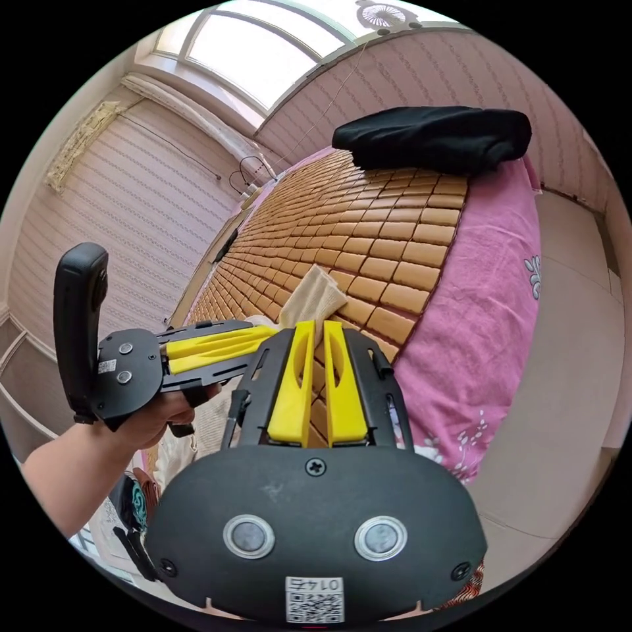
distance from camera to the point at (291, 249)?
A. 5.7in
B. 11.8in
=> B
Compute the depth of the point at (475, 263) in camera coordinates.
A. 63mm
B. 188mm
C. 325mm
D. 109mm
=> D
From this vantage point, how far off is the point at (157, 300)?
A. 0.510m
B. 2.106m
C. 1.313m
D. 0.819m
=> C
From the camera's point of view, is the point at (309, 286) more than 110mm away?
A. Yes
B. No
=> A
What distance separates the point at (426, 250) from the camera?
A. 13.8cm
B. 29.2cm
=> A
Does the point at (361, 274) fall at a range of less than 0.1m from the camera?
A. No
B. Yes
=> A
